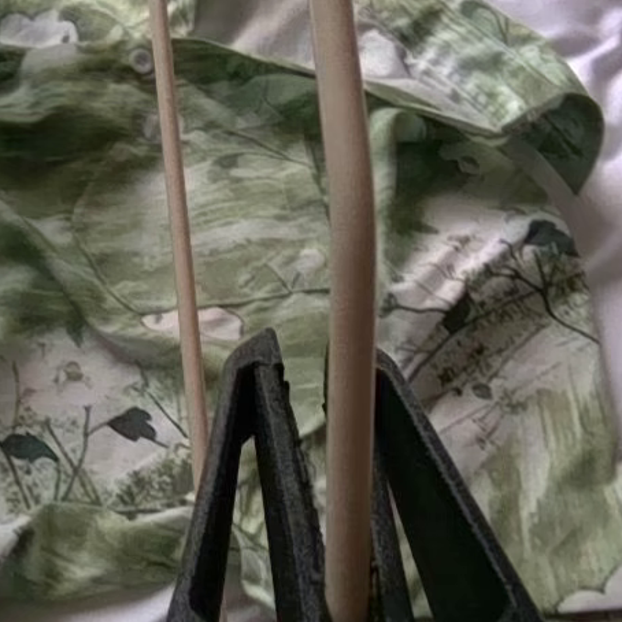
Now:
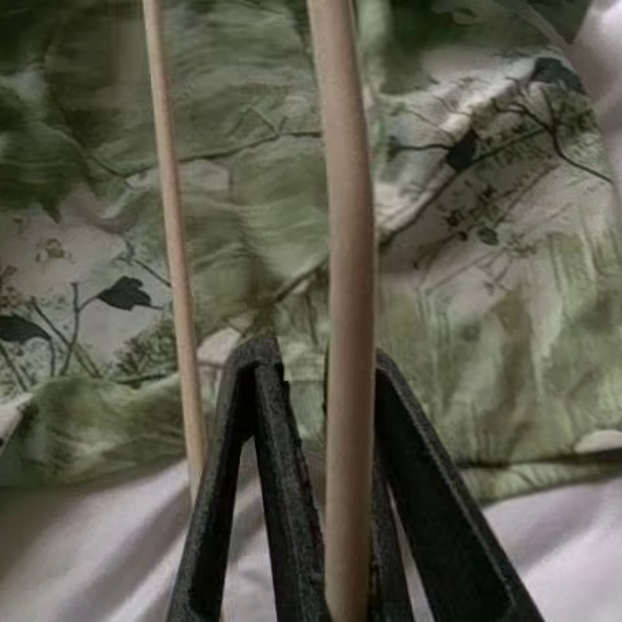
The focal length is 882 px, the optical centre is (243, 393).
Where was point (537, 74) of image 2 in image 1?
[531, 238]
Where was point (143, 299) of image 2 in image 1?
[149, 432]
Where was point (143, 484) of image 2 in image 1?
[127, 608]
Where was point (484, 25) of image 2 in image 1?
[487, 176]
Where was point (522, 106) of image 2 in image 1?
[514, 270]
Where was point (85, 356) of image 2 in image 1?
[88, 482]
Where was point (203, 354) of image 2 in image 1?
hidden
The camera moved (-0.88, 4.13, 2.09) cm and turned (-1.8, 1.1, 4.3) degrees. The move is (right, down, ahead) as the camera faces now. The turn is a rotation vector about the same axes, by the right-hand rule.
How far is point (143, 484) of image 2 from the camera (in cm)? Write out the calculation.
In image 1: (127, 608)
Lens distortion: small
With the camera's turn undone = (127, 608) rotated by (1.8, -1.1, -4.3) degrees = (126, 588)
Parallax in y = 588 - 484 = 104 px
Pixels from centre = 588 - 393 = 195 px
Depth = (focal length * move down - pixels from centre * move ahead) / parallax = (882 * 4.13 - 195 * 2.09) / 104 = (3642.66 - 407.55) / 104 = 3235.11 / 104 = 31.1 cm
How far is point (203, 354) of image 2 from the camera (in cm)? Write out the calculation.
In image 1: hidden, so can't triangulate
Estimated depth ~ 33.0 cm
